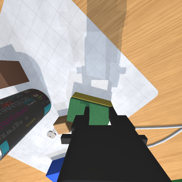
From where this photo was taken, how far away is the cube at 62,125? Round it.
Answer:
approx. 6 in
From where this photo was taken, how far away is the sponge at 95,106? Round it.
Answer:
approx. 5 in
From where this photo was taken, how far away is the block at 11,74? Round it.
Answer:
approx. 5 in
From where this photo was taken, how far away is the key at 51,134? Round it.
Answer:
approx. 9 in
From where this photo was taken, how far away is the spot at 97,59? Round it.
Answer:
approx. 6 in
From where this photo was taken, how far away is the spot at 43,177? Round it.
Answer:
approx. 12 in
